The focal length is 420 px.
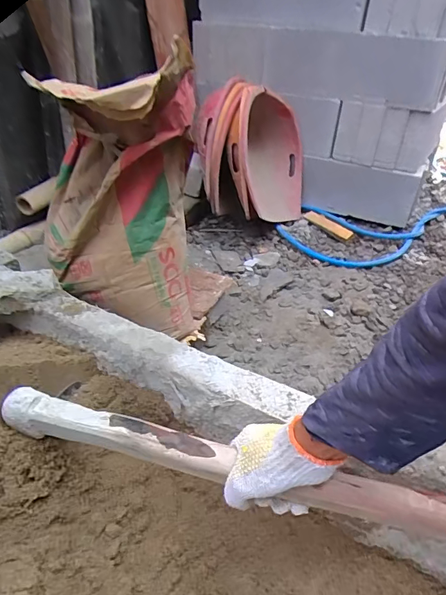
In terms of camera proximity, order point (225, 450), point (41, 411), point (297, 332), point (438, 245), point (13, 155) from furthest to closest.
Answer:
1. point (438, 245)
2. point (13, 155)
3. point (297, 332)
4. point (41, 411)
5. point (225, 450)

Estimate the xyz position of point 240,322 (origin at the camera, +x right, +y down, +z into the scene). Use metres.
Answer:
(0.046, 0.066, 1.083)

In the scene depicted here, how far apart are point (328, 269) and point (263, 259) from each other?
0.674 feet

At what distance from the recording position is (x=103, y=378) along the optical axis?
65.8 centimetres

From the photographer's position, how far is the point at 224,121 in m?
1.230

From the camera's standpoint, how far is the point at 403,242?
4.702 ft

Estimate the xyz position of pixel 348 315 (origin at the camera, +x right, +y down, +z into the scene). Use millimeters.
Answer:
(337, 49, 1123)

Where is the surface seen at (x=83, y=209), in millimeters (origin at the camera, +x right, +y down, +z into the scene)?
(-278, -177, 839)

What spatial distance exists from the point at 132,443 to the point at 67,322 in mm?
260

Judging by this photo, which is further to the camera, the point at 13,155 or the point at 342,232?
the point at 342,232

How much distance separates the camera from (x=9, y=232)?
4.095 ft

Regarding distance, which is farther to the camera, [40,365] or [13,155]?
[13,155]

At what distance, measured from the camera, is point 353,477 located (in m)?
0.419

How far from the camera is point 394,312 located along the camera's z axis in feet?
3.704

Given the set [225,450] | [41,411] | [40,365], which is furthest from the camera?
[40,365]

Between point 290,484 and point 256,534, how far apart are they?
0.278 m

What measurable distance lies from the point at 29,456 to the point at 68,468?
0.180 feet

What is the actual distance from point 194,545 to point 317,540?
17.8 centimetres

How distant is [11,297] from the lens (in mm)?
662

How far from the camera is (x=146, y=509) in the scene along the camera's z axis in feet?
1.979

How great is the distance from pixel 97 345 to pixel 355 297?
2.598ft

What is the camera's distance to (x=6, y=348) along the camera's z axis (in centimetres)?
64.0

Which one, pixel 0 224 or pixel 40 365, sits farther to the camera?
pixel 0 224
